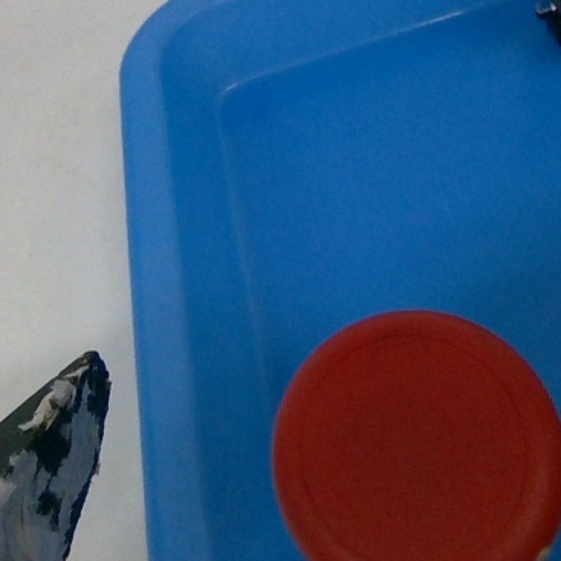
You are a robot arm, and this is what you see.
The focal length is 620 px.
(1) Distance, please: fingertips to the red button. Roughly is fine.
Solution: 2 cm
